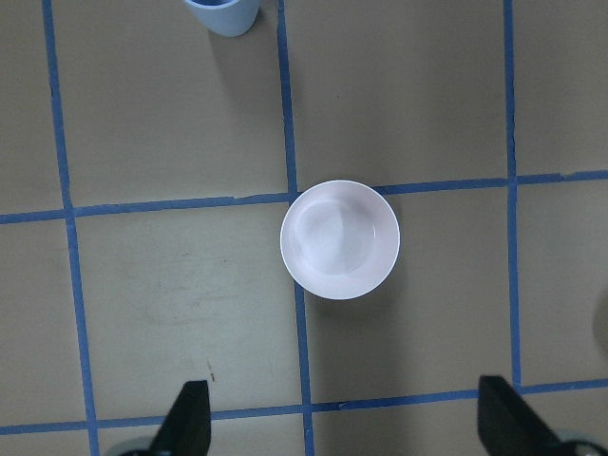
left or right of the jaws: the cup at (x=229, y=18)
Left.

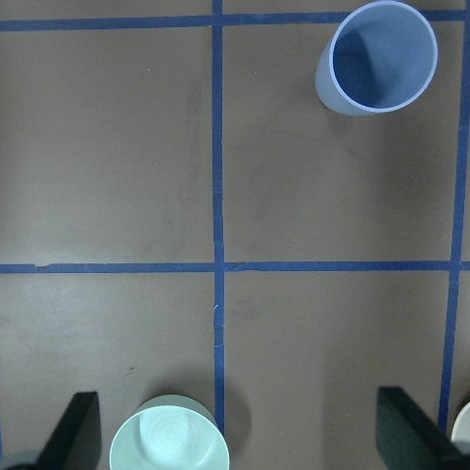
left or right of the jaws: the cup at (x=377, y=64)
Right.

